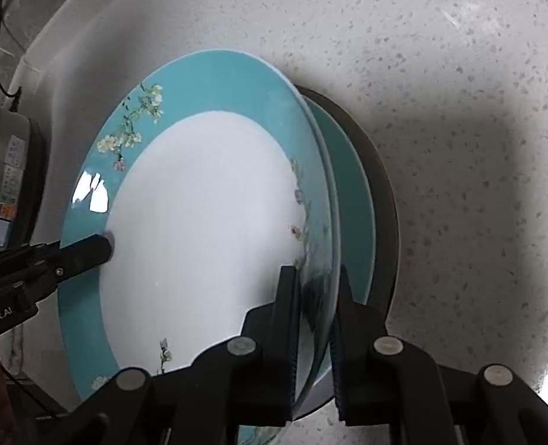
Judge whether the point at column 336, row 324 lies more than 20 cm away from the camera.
No.

